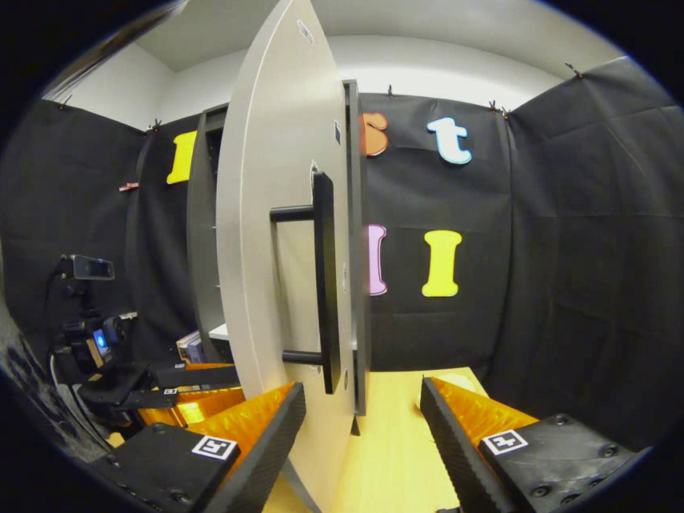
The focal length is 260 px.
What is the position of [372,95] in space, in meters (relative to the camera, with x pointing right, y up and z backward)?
(0.118, 0.788, -0.892)

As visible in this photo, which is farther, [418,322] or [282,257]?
[418,322]

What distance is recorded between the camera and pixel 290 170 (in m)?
0.176

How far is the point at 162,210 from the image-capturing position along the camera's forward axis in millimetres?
963

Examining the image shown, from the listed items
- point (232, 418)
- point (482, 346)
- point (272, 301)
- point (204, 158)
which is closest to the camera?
point (232, 418)

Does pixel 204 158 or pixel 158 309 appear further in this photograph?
pixel 158 309

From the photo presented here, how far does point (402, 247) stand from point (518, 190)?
560 millimetres

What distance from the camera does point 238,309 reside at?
11.9 cm

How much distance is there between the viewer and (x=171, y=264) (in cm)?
96.6

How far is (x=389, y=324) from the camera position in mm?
959

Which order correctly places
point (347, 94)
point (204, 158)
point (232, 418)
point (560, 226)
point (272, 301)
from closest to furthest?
point (232, 418) < point (272, 301) < point (347, 94) < point (204, 158) < point (560, 226)

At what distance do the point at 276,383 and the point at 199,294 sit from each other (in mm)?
495

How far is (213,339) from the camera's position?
55.7 centimetres

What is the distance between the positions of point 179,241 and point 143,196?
0.376 meters

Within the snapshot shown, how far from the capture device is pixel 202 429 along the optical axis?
72mm

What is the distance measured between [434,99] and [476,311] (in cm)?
105.7

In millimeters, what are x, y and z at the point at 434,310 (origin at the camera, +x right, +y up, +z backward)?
(362, -240, -934)

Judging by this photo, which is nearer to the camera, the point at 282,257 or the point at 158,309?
the point at 282,257

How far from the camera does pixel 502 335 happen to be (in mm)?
871

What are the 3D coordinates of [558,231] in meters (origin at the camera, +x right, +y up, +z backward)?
(0.724, 0.106, -0.628)

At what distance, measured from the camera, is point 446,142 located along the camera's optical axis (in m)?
0.880

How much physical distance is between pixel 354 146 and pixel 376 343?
32.94 inches

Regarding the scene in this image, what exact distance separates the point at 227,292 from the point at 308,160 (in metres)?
0.157
